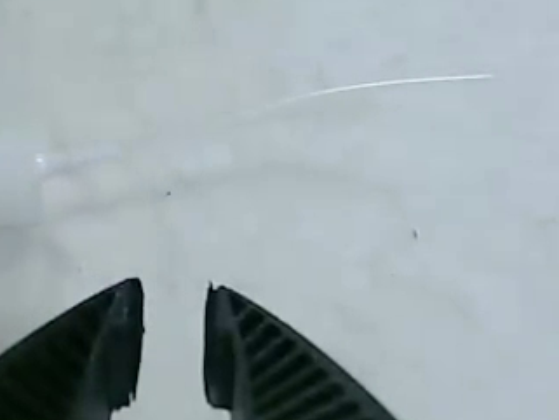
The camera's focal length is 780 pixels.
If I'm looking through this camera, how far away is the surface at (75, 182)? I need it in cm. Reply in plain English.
The depth of the surface at (75, 182) is 19.1cm.

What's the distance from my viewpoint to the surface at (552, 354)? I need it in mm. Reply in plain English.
From the viewpoint of this photo, the surface at (552, 354) is 207mm away.

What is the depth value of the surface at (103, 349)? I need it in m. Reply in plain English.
The camera sees the surface at (103, 349) at a depth of 0.119m.

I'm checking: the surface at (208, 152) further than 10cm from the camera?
yes

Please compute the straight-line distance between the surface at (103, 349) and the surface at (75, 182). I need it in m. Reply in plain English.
Measured point to point, the surface at (103, 349) and the surface at (75, 182) are 0.081m apart.

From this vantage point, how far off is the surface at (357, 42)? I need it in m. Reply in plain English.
Measured from the camera, the surface at (357, 42) is 0.229m away.

